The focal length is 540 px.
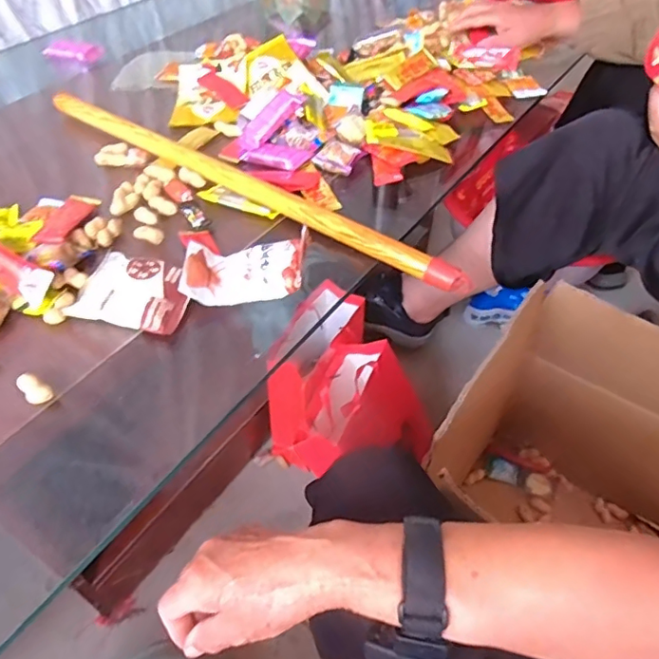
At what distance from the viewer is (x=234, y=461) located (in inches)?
35.68

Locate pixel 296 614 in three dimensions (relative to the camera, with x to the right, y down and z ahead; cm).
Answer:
(-2.0, 17.3, 32.7)

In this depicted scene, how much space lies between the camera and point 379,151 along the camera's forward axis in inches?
27.00

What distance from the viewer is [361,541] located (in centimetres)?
33.2

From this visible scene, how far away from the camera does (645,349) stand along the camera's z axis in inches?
25.44

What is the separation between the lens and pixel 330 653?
19.19 inches

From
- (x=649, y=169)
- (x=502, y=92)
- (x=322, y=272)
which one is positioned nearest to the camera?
(x=649, y=169)

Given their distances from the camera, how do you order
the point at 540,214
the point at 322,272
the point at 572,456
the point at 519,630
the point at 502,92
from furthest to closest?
the point at 322,272
the point at 572,456
the point at 502,92
the point at 540,214
the point at 519,630

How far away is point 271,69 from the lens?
78.0 cm

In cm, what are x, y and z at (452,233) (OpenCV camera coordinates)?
(24.8, -19.4, 109.0)

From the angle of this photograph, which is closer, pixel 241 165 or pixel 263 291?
pixel 263 291

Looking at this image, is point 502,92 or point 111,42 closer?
point 502,92

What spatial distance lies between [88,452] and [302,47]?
127.9 centimetres

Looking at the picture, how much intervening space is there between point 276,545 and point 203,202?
413 millimetres

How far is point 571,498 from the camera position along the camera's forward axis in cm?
88.9

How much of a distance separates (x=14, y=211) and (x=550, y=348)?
2.272 ft

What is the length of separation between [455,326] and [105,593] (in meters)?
0.77

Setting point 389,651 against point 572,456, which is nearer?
point 389,651

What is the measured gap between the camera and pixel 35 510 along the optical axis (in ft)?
4.67

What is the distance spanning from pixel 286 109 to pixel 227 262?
0.24 meters

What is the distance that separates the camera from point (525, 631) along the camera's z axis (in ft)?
0.98

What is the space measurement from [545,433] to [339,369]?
1.206 ft

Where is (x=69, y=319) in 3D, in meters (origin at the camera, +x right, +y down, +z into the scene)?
(-0.247, -0.009, 0.514)
